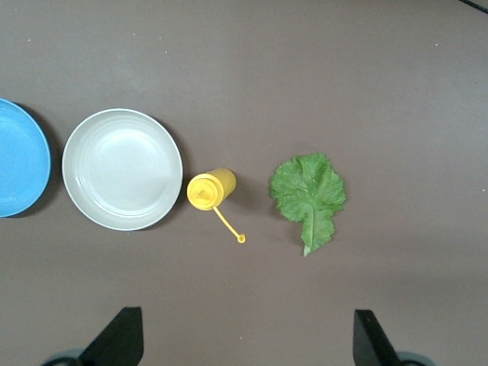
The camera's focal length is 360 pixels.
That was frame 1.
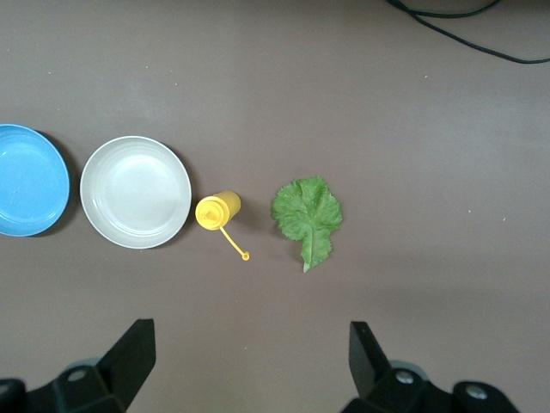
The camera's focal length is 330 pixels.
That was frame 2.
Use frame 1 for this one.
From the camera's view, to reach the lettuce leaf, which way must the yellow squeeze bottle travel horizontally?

right

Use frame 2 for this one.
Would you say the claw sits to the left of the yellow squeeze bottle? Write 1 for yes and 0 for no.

0

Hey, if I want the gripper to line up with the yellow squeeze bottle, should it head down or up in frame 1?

up

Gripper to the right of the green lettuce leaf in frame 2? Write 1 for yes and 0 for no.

0

